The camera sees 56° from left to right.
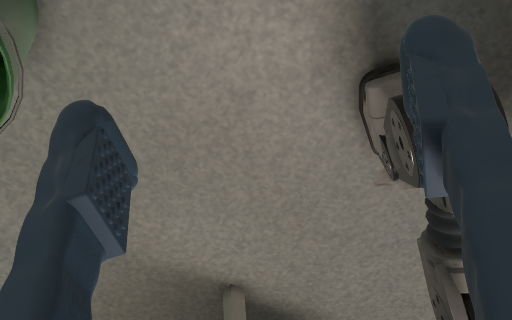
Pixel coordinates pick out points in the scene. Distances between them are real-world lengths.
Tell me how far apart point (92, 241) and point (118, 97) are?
2.693 feet

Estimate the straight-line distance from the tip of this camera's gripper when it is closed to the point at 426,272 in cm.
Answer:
64.6

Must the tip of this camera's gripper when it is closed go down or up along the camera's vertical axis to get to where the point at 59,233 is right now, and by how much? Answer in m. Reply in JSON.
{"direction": "down", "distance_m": 0.030}

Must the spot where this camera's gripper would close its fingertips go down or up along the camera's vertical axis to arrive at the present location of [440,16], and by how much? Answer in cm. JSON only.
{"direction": "up", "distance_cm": 1.9}

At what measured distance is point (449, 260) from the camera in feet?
1.966

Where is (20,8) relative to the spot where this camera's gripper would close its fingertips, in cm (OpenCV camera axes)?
(-34.1, -20.4, 55.9)

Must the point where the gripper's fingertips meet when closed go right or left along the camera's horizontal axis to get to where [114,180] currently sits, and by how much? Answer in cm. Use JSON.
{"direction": "left", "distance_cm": 3.7}

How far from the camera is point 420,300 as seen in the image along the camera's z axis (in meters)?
1.311

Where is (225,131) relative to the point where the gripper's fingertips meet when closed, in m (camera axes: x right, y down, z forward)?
(-0.061, -0.042, 0.817)

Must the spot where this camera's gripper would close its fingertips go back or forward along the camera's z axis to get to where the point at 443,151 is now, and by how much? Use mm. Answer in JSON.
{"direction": "back", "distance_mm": 39}

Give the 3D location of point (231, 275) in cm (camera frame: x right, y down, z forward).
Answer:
(-6.1, 28.7, 119.2)

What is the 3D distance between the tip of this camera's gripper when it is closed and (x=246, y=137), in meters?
0.830

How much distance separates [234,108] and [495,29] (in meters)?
0.500

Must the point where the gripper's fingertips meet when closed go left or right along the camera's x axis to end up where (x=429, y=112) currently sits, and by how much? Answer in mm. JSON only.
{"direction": "right", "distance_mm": 34}

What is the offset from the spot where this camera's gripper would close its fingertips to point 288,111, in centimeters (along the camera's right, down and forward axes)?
(6.3, -8.0, 80.3)

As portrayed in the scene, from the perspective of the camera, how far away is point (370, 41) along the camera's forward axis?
0.869 meters

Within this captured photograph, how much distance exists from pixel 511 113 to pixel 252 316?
803mm

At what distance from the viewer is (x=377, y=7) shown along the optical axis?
0.833 m

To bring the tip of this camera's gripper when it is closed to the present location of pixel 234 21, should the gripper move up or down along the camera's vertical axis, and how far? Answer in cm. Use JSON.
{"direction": "up", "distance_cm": 22.4}

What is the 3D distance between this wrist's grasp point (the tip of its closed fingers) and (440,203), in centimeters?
53.3
